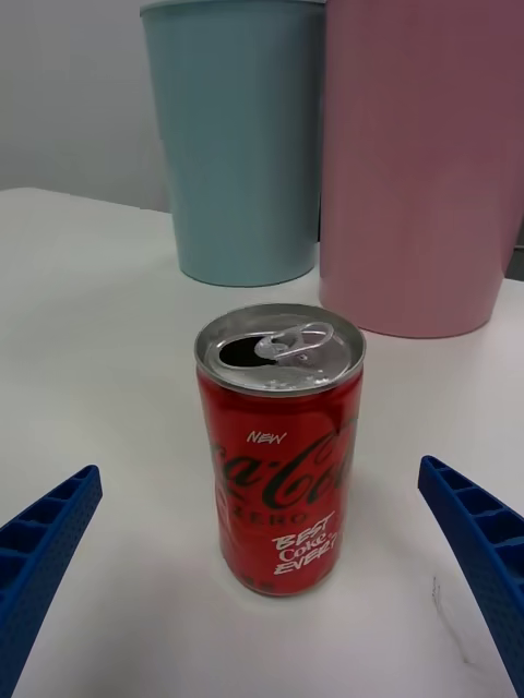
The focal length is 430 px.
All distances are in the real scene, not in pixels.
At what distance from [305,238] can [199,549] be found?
0.311 metres

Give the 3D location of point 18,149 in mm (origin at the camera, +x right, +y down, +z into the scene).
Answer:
(-716, -607, 1269)

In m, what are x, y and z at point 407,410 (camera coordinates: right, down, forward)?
(0.091, 0.035, 0.259)

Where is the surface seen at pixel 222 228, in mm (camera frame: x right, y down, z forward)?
(-32, -112, 386)

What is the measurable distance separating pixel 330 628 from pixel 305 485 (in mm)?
68

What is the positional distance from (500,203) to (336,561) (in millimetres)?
242

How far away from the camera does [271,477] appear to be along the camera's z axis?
0.419ft

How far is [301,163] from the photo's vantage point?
371mm

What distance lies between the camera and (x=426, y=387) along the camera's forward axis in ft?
0.910

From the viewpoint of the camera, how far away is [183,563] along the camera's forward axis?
0.181 meters

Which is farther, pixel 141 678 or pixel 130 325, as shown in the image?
pixel 130 325

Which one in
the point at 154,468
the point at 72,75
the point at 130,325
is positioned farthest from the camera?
the point at 72,75

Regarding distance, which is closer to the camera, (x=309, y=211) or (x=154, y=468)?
(x=154, y=468)

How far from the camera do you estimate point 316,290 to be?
405 mm

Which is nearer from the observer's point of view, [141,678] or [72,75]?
[141,678]

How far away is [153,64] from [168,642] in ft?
1.290

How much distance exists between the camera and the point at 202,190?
373 millimetres

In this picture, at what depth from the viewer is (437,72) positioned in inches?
9.19

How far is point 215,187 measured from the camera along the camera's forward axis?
367 millimetres

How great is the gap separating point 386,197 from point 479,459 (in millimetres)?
171

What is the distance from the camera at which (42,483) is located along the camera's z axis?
0.220 meters

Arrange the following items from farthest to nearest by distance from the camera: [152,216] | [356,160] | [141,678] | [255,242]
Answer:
[152,216] > [255,242] > [356,160] > [141,678]

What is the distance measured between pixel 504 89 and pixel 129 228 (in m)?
0.475
